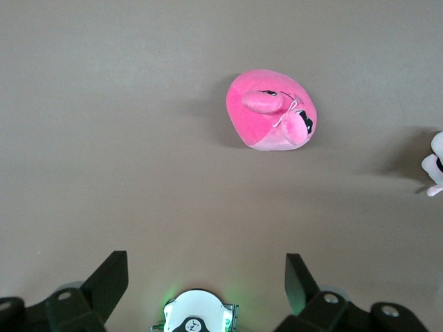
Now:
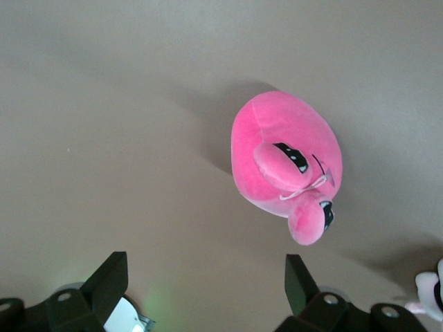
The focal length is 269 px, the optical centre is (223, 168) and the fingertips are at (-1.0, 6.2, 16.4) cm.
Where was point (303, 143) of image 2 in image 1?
[272, 87]
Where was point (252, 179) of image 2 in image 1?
[251, 126]
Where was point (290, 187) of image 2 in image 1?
[270, 107]
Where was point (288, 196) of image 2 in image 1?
[277, 122]
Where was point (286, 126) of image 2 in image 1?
[257, 84]
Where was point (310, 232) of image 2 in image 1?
[298, 131]
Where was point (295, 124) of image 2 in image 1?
[263, 80]
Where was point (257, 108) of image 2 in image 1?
[236, 84]
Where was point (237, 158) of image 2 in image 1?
[237, 120]
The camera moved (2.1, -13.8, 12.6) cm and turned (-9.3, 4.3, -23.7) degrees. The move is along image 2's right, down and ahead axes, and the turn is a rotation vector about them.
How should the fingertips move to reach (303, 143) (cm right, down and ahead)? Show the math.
Match in image 1: (272, 87)
Lens distortion: small
Corrected for the turn = (272, 87) rotated by (9.3, -4.3, 23.7) degrees = (293, 64)
Parallax in y = 64 - 143 = -79 px
Pixels from centre = 64 - 168 = -104 px
Depth = (focal length · move down - pixels from centre · move ahead) / parallax = (269 · (-13.8) - (-104) · 12.6) / (-79) = (-3712.2 - (-1310.4)) / (-79) = -2401.8 / (-79) = 30.4 cm
Right of the camera = (x - centre x) · depth / focal length = (303 - 223) · 30.4 / 269 = 9.0 cm
Down from the camera = (y - centre y) · depth / focal length = (143 - 168) · 30.4 / 269 = -2.8 cm
From the fingertips = (right, down, depth) - fingertips = (9.0, -2.8, 30.4) - (-1.0, 6.2, 16.4) = (10.0, -9.0, 14.0) cm
Is that point where the fingertips would close? no
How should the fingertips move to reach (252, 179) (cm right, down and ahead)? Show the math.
Match in image 1: (251, 126)
Lens distortion: small
Corrected for the turn = (251, 126) rotated by (9.3, -4.3, 23.7) degrees = (256, 93)
Parallax in y = 93 - 179 = -86 px
Pixels from centre = 93 - 168 = -75 px
Depth = (focal length · move down - pixels from centre · move ahead) / parallax = (269 · (-13.8) - (-75) · 12.6) / (-86) = (-3712.2 - (-945)) / (-86) = -2767.2 / (-86) = 32.2 cm
Right of the camera = (x - centre x) · depth / focal length = (252 - 223) · 32.2 / 269 = 3.5 cm
Down from the camera = (y - centre y) · depth / focal length = (179 - 168) · 32.2 / 269 = 1.3 cm
From the fingertips = (right, down, depth) - fingertips = (3.5, 1.3, 32.2) - (-1.0, 6.2, 16.4) = (4.5, -4.9, 15.8) cm
Is that point where the fingertips would close? no
